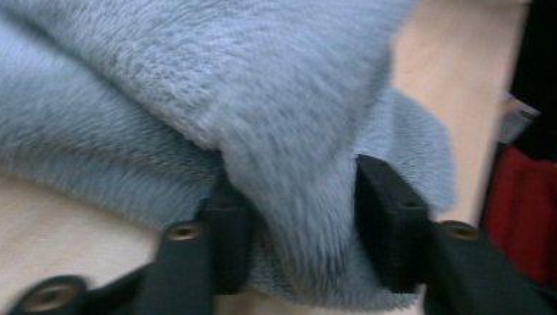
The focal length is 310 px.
Euclidean distance the spot at x=17, y=87 to the spot at x=42, y=233 (inches) = 2
camera depth of the spot at x=6, y=66 (inches) = 4
direct distance the spot at x=304, y=88–the spot at x=117, y=104 (inches) = 2
the spot at x=410, y=253 depth estimate (inches) = 3
the spot at x=304, y=88 distance to camera (inches) = 3
measured depth of the spot at x=26, y=118 (inches) = 3
the spot at x=117, y=104 depth value (inches) = 3
the spot at x=42, y=233 depth (from camera) (inches) = 4
